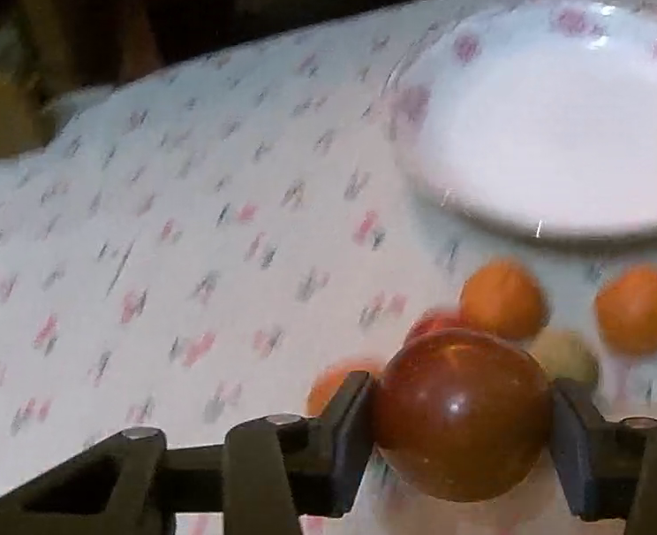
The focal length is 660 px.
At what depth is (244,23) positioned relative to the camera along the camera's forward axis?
0.490 m

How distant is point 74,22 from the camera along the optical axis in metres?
0.405

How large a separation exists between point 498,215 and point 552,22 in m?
0.159

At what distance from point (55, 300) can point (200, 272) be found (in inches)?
2.99

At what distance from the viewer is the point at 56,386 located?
10.30 inches

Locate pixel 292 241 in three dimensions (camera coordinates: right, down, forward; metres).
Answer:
(-0.016, -0.011, 0.292)

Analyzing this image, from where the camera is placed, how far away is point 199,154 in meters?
0.349

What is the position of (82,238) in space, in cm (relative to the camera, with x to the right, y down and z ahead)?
(-12.7, -1.3, 32.1)

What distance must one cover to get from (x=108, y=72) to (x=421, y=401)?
38.5cm

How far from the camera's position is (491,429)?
0.137 metres

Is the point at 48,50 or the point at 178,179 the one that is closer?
the point at 178,179

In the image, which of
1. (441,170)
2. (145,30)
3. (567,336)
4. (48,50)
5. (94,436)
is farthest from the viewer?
(145,30)

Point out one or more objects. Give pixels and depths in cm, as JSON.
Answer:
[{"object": "dark red apple", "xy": [462, 415], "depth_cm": 13.8}]

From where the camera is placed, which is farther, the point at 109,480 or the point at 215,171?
the point at 215,171

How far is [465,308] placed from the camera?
23.1 centimetres

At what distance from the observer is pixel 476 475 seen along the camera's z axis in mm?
140

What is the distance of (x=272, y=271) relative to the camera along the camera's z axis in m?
0.282

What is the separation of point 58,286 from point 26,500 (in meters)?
0.243
